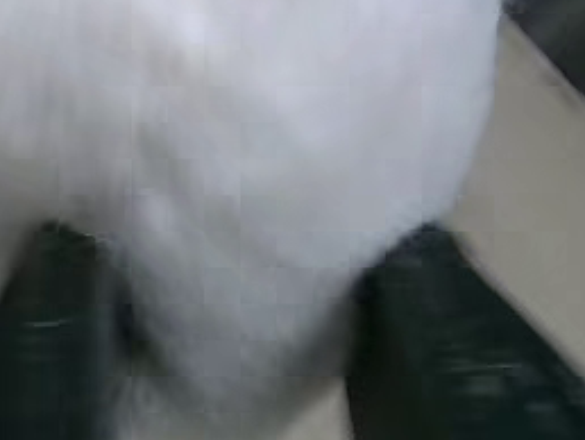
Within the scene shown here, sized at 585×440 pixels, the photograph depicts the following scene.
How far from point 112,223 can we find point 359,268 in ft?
0.073

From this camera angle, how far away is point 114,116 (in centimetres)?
7.2

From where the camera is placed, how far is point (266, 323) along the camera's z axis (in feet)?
0.270

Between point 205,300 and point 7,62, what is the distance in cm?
2.7

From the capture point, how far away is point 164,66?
70mm

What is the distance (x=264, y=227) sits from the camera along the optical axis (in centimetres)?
7.5

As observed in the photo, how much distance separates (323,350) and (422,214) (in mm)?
16

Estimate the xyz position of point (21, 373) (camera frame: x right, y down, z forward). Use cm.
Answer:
(-2.0, 1.1, 6.5)

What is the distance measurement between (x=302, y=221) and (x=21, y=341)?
0.082ft

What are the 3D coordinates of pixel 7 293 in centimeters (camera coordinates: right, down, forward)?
(-2.4, 0.6, 7.3)

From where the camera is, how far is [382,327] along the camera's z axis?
0.077 metres

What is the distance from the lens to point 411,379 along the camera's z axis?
0.233 feet

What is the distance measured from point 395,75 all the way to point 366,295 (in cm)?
2.0

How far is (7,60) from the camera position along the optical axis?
0.074 m

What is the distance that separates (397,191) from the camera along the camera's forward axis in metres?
0.081

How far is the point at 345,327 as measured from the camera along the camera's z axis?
0.283ft

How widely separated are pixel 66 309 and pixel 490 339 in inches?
1.31

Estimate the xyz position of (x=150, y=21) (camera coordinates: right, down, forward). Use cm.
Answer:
(-1.1, -1.6, 6.9)
